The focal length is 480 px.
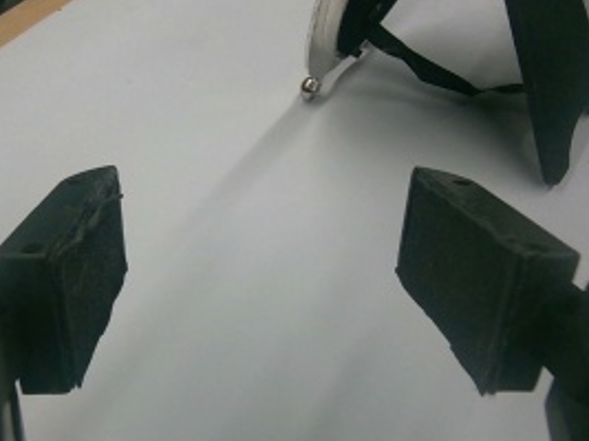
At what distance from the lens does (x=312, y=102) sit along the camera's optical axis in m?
0.25

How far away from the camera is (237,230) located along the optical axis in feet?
0.67

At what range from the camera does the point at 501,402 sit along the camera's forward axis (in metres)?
0.15

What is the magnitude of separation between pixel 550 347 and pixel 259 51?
250 mm

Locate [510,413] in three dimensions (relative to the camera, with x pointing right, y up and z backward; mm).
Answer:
(64, -58, -151)

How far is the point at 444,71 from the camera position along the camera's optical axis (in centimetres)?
24.6

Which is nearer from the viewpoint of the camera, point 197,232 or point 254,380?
point 254,380

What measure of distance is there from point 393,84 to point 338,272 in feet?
0.39

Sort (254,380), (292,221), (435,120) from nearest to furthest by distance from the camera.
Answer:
(254,380), (292,221), (435,120)

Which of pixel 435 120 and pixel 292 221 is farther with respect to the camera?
pixel 435 120

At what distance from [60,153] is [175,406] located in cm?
15.9

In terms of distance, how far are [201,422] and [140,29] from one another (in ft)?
0.89

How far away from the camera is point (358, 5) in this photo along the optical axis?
0.22 m

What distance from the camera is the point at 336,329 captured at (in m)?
0.17

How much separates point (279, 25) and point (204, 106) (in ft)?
0.29

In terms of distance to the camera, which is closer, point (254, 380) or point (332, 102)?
point (254, 380)

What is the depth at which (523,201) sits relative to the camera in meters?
0.20

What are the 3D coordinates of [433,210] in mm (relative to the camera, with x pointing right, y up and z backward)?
(27, 2, -98)

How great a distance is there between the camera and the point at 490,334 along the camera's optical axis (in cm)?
8.4

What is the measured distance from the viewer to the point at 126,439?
0.493 ft

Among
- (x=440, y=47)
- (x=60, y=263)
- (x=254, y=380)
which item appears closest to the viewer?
(x=60, y=263)

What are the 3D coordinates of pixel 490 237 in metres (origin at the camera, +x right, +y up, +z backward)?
(0.032, -0.003, -0.084)

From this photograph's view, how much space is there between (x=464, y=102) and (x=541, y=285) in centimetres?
18.4
